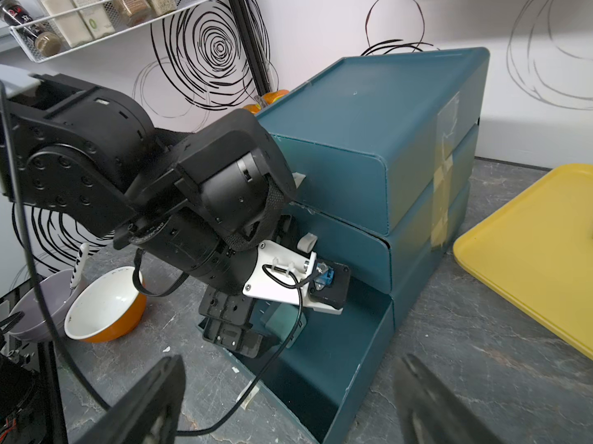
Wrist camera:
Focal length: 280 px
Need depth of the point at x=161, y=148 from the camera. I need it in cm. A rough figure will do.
20 centimeters.
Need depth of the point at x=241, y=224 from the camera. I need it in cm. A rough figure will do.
19 centimeters.
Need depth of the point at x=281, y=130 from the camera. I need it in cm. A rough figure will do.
26 centimeters.
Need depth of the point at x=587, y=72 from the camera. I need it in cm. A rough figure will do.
39 centimeters.
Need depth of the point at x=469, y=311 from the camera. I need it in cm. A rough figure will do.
33 centimeters.
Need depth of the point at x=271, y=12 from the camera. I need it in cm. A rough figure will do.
71 centimeters.
